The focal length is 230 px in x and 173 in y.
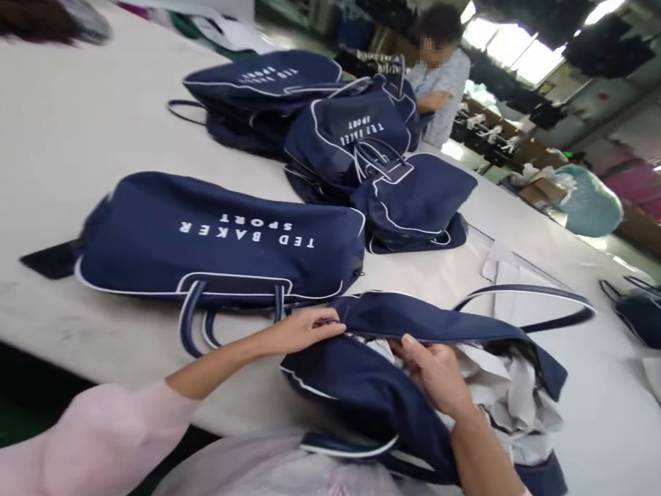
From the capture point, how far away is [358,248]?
565mm

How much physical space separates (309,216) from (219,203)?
0.172m

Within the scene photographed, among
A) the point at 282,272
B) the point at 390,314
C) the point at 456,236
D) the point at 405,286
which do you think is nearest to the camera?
the point at 390,314

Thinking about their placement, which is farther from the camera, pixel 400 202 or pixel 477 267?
pixel 477 267

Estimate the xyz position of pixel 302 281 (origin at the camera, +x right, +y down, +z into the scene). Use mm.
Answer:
(-58, 100, 554)

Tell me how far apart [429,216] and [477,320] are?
1.357 feet

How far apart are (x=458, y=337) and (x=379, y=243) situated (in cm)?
45.3

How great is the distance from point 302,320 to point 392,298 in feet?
0.439

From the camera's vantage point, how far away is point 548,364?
1.007 ft

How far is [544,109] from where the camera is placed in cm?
154.7

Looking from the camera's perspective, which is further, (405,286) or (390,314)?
(405,286)

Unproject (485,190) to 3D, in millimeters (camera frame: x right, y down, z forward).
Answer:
(920, -463, 1187)

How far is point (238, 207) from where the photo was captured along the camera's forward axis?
525 mm

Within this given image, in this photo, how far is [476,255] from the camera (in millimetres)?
841

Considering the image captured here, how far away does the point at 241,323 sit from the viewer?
0.535 meters

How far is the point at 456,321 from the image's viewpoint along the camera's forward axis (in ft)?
0.972

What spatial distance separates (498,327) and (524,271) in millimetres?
837

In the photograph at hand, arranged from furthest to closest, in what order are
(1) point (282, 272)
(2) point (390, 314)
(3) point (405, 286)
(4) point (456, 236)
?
(4) point (456, 236), (3) point (405, 286), (1) point (282, 272), (2) point (390, 314)

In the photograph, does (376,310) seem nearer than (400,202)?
Yes

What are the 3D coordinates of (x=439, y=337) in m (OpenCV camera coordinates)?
(0.144, 0.158, 0.278)

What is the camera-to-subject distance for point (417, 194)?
0.665 m

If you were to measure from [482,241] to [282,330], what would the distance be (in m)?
0.958

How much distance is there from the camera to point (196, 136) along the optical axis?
0.874 m
